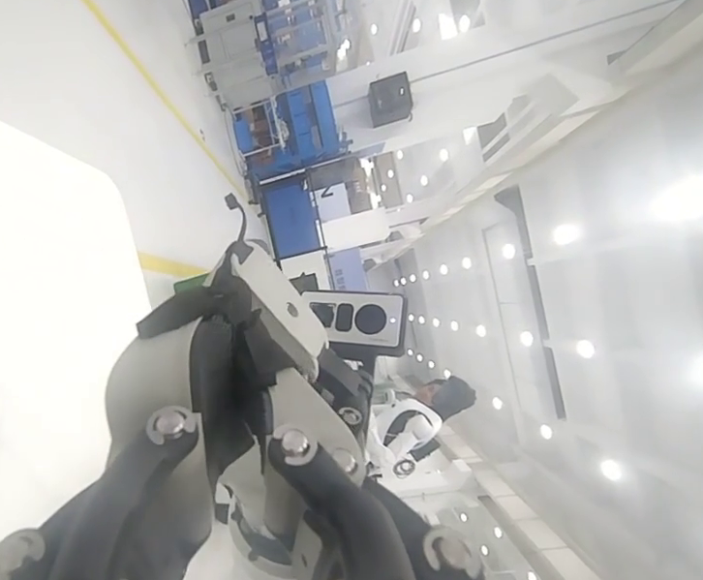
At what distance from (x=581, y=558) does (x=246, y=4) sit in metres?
7.859

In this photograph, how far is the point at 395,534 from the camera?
75 mm

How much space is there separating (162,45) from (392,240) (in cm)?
493.3

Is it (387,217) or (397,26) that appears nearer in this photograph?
(397,26)

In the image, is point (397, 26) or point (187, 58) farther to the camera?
point (397, 26)

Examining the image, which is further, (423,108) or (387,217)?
(387,217)

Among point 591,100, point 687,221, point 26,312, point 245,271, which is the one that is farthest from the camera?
point 591,100

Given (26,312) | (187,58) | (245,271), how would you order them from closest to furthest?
(245,271), (26,312), (187,58)

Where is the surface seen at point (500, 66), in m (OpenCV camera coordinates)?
(1.606, -2.601, 6.078)

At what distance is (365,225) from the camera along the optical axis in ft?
24.950

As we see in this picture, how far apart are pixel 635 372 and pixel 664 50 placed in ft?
10.386

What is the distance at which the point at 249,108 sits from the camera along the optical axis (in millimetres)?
6133

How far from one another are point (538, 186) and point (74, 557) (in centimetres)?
720.0

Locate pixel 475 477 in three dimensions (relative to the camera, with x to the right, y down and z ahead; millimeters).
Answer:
(1727, 2840, 6830)

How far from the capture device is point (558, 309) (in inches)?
256.87

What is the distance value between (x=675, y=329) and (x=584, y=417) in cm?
161.2

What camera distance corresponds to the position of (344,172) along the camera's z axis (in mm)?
7204

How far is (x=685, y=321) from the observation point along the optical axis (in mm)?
5135

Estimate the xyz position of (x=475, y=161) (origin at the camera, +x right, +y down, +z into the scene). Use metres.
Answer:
(1.654, -1.822, 7.260)

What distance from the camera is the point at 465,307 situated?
7.854m

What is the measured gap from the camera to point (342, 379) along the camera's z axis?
164 mm

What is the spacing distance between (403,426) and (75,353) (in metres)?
2.215

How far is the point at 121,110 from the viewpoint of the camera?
2475 millimetres
